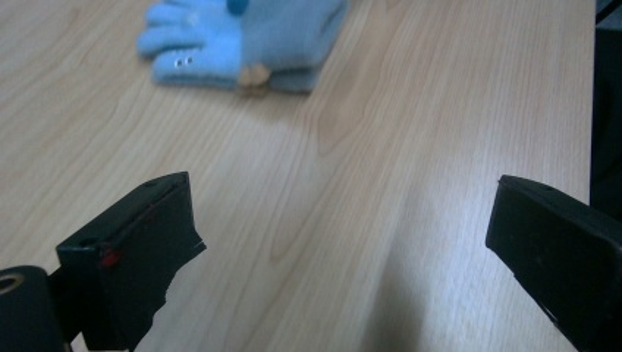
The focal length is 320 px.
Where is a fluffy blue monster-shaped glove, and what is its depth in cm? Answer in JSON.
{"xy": [220, 43], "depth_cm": 18.8}
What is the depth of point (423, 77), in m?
0.19
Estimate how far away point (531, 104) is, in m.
0.17
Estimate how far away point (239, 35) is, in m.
0.19
